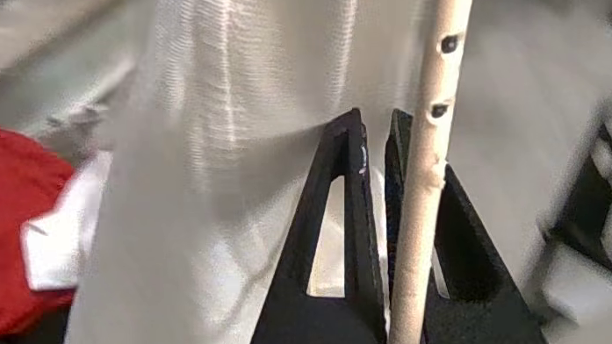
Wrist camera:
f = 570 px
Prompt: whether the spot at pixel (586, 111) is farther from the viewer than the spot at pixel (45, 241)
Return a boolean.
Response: True

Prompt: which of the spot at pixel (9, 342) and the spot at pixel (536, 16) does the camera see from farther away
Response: The spot at pixel (536, 16).

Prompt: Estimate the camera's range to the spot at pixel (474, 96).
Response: 1.27 m.

